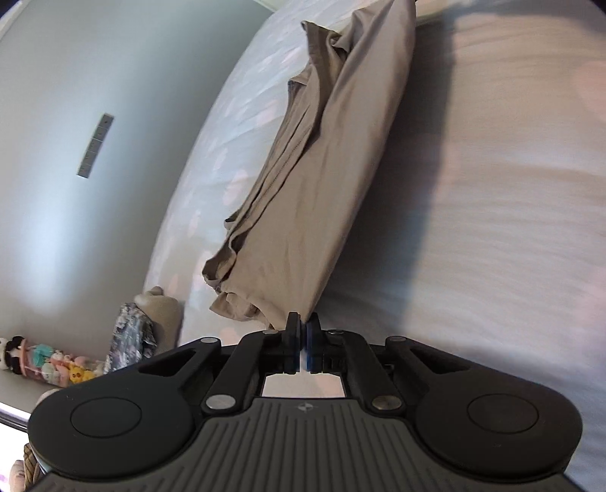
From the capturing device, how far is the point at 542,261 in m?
0.111

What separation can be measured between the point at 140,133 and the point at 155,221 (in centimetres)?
59.7

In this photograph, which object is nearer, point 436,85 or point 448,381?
point 448,381

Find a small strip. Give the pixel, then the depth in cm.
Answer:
[94, 145], 131.9 cm

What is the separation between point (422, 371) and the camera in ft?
0.226

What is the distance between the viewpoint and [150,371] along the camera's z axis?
0.230 feet

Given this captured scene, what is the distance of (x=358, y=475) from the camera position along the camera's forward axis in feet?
0.129

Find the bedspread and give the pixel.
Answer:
[492,226]

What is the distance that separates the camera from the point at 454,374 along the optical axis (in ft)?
0.213

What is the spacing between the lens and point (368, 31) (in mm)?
194

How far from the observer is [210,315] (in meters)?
0.387

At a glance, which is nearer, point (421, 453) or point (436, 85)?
point (421, 453)

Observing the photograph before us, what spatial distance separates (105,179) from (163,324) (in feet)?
4.921

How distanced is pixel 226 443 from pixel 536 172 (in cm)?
19.2

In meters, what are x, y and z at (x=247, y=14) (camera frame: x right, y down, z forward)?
(-0.457, -1.915, 1.617)

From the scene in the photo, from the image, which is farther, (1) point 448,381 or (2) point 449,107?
(2) point 449,107

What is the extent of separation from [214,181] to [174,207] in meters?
0.370

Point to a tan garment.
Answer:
[322,181]

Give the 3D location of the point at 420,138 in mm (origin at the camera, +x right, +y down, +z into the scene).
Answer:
(92, -91, 198)

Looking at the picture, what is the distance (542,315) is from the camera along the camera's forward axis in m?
0.104
